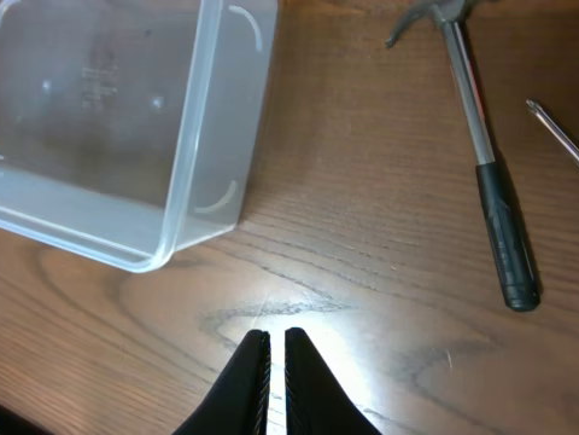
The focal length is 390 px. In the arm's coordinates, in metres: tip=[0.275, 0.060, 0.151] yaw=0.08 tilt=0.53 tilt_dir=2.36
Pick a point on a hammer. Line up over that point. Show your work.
Hammer: at (516, 267)
Where the gripper would land: (363, 262)
Offset right in the picture ≈ 0.083 m
Offset up in the picture ≈ 0.004 m
Picture right, in the arm's axes = (cos(yaw), sin(yaw)) = (cos(0.08), sin(0.08)) = (0.997, 0.080)
Picture up, in the arm's axes = (-sin(yaw), cos(yaw)) = (-0.080, 0.997)
Move = offset right × picture right + offset up × picture up = 0.083 × (0.997, 0.080) + 0.004 × (-0.080, 0.997) = (0.082, 0.011) m
Target = tip + move = (0.275, 0.060) + (0.082, 0.011) = (0.357, 0.071) m
Length of the move = √(0.082² + 0.011²) = 0.083 m
Lined up already (within 0.02 m)? 0.083 ≥ 0.02, so no
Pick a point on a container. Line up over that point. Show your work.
Container: at (74, 104)
Where the gripper would land: (363, 262)
Offset right in the picture ≈ -0.238 m
Offset up in the picture ≈ 0.118 m
Picture right, in the arm's axes = (cos(yaw), sin(yaw)) = (cos(0.08), sin(0.08)) = (0.997, 0.080)
Picture up, in the arm's axes = (-sin(yaw), cos(yaw)) = (-0.080, 0.997)
Move = offset right × picture right + offset up × picture up = -0.238 × (0.997, 0.080) + 0.118 × (-0.080, 0.997) = (-0.247, 0.099) m
Target = tip + move = (0.275, 0.060) + (-0.247, 0.099) = (0.028, 0.159) m
Length of the move = √((-0.247)² + 0.099²) = 0.266 m
Lined up already (within 0.02 m)? 0.266 ≥ 0.02, so no
